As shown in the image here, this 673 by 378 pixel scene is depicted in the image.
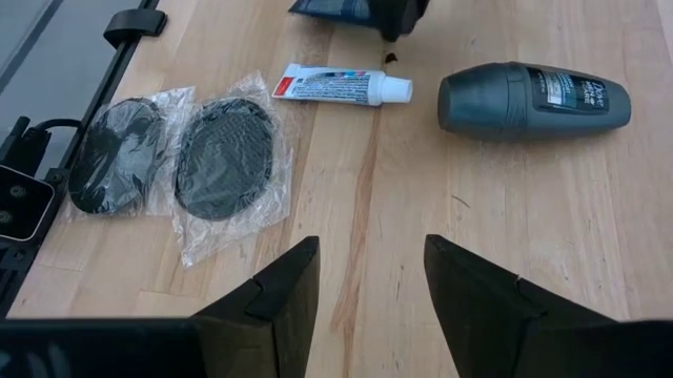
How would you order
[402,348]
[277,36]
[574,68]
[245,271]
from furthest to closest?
[277,36] > [574,68] > [245,271] > [402,348]

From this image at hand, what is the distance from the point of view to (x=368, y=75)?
23.4cm

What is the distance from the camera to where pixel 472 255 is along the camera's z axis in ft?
0.290

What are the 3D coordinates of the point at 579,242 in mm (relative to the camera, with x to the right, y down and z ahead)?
(134, 28, 189)

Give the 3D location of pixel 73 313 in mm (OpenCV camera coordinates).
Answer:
(-174, 79, 219)

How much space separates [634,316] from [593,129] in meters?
0.103

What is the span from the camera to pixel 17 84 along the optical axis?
0.320 metres

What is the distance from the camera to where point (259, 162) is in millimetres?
237

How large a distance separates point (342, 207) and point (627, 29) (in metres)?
0.238

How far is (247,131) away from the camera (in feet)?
0.811

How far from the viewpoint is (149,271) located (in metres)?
0.222

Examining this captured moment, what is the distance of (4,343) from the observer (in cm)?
3.5

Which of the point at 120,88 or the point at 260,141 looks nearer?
the point at 260,141

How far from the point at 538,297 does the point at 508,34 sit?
25.1cm

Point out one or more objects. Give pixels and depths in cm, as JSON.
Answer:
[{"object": "dark grey roll-on deodorant", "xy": [533, 99], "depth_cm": 18.8}, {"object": "thin white tube", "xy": [342, 85], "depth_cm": 23.9}]

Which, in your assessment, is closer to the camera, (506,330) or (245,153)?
(506,330)

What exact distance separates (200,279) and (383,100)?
168 millimetres

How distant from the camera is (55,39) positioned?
338mm
